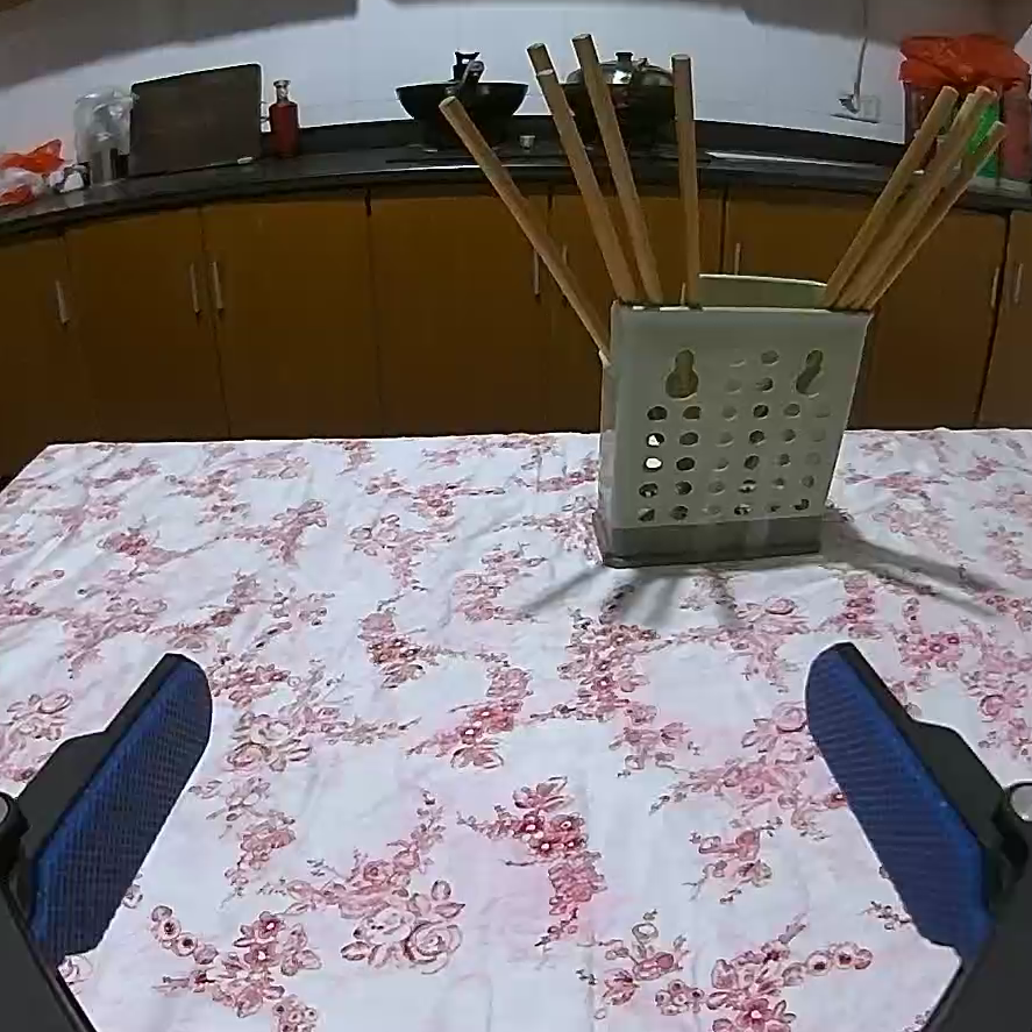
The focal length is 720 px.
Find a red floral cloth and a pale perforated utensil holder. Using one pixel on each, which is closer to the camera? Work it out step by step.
Red floral cloth: pixel (509, 883), depth ≈ 21.1 cm
Pale perforated utensil holder: pixel (721, 400), depth ≈ 34.1 cm
Depths: 21.1 < 34.1
Closer: red floral cloth
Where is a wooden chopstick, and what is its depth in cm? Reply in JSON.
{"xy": [605, 232], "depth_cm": 29.6}
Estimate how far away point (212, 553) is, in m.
0.388
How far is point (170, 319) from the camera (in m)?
1.511
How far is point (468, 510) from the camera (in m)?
0.436
